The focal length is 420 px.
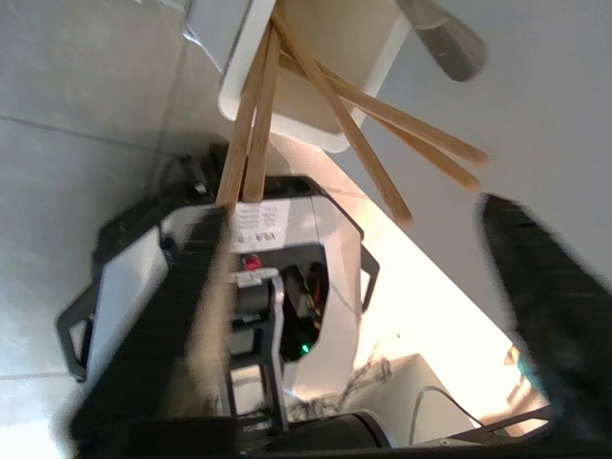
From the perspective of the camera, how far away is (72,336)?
677 mm

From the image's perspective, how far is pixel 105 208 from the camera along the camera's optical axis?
82.7 cm

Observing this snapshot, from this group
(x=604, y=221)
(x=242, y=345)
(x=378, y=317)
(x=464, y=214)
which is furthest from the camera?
(x=378, y=317)

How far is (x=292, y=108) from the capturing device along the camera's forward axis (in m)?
0.216

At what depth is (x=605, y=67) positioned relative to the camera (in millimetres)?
136

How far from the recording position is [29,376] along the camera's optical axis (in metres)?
0.987

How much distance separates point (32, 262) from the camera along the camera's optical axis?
32.83 inches

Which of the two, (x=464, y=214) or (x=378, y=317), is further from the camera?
(x=378, y=317)

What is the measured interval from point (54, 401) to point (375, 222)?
0.932m

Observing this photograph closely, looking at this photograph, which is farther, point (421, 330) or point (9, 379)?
point (421, 330)

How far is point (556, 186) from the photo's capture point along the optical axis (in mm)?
150

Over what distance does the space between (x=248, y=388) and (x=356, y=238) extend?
0.362 metres

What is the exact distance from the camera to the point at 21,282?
2.789ft

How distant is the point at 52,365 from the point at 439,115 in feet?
3.622

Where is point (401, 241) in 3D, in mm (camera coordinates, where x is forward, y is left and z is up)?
(1171, -272, -36)

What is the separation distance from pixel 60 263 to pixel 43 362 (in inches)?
11.51

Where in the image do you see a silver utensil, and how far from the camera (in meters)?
(447, 38), 0.182 meters

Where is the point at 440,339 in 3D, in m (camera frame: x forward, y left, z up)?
(1.506, -0.495, -0.407)
